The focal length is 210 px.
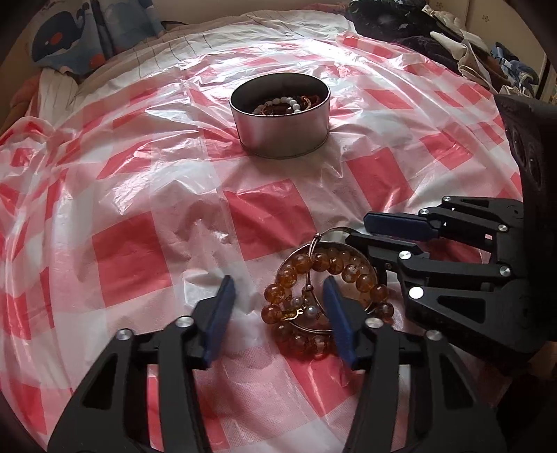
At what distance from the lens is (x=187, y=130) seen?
200 millimetres

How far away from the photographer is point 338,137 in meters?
0.198

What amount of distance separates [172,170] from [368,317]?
174 mm

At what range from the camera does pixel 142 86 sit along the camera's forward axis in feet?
0.926

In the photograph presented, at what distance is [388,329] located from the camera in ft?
0.222

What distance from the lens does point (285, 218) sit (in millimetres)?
153

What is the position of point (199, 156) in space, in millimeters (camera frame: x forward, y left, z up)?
(187, 74, 67)

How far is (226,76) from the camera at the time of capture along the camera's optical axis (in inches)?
10.99

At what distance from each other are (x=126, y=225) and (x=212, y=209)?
0.219ft

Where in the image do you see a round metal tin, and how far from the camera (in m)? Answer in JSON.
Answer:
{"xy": [280, 122], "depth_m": 0.159}

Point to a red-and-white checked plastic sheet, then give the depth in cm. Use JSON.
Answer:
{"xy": [132, 251], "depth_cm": 12.5}

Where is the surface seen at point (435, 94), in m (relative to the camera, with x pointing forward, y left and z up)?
(0.265, -0.303, 0.253)

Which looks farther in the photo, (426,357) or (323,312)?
(323,312)

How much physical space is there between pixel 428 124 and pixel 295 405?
0.321 m

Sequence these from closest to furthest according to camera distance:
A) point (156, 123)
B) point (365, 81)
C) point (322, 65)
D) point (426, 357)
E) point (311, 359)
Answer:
point (426, 357) < point (311, 359) < point (156, 123) < point (365, 81) < point (322, 65)

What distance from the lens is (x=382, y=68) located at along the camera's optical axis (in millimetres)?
274

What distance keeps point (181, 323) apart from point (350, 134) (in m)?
0.215

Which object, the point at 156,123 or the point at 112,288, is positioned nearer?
the point at 112,288

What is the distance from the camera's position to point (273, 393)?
8.6 cm

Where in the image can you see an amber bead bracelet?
(348,268)
